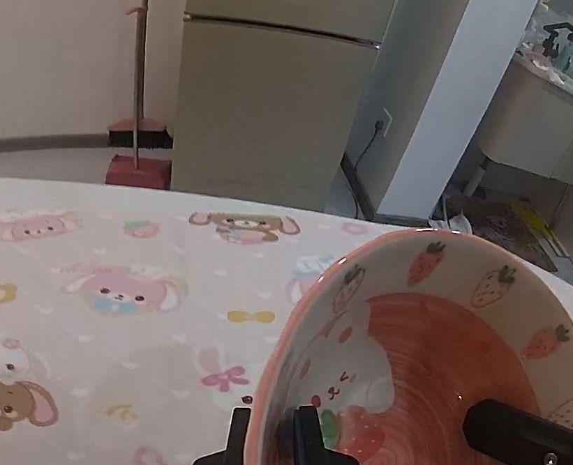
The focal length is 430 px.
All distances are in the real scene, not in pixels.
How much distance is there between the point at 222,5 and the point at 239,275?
0.868 meters

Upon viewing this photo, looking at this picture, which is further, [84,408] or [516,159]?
[516,159]

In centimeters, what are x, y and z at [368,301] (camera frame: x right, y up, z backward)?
(2.4, -2.0, -12.3)

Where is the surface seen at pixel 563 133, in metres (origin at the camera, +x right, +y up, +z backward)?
(1.070, 0.435, -1.398)

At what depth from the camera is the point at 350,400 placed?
0.440 feet

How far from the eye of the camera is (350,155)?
1.851 meters

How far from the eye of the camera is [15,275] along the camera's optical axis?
28.6cm

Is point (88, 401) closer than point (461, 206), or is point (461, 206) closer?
point (88, 401)

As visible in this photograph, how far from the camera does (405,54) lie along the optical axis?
55.99 inches

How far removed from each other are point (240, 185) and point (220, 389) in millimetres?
1112

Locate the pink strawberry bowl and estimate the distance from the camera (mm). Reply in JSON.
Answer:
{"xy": [428, 369], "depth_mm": 140}

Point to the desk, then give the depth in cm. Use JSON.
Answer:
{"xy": [79, 341], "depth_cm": 26.0}

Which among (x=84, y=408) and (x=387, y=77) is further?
(x=387, y=77)

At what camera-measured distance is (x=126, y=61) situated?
4.498 ft

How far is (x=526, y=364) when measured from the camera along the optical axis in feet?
0.412

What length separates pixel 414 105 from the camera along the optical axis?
1.378 meters

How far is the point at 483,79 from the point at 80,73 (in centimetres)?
138.9

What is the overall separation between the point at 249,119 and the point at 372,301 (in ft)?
3.667

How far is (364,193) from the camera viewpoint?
1724 mm
